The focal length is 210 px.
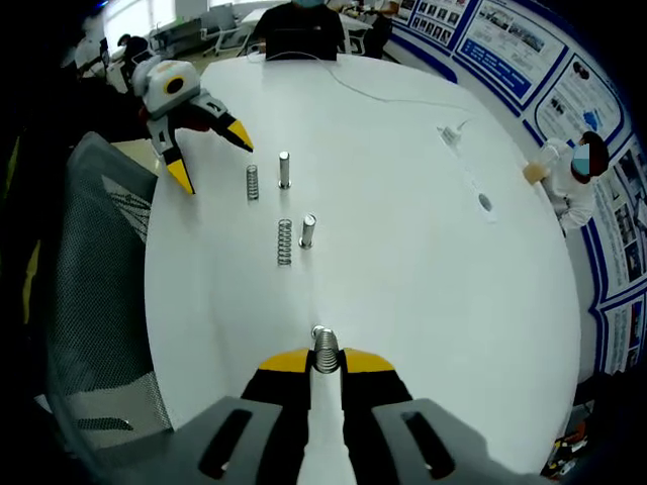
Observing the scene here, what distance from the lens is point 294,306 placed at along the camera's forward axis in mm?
225

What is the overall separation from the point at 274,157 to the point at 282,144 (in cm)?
3.0

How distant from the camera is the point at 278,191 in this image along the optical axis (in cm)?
27.3

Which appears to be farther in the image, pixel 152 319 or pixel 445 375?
pixel 445 375

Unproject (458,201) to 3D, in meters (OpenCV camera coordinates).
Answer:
(0.237, -0.087, 0.325)

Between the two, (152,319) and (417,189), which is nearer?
(152,319)

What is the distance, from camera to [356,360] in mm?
89

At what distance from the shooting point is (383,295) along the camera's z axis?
0.803ft

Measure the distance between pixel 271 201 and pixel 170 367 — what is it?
250 millimetres

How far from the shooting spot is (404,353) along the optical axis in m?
0.223

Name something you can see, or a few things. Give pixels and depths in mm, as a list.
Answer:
- power strip (470, 177): 362 mm

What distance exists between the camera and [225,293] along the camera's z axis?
0.218 m

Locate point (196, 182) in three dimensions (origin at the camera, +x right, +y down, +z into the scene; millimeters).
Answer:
(-192, -100, 261)

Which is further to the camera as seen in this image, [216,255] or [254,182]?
[254,182]

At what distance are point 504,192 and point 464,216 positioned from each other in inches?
9.08

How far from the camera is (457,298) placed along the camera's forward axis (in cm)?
25.8

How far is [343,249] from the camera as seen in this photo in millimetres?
258

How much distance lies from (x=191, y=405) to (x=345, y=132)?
0.468 m
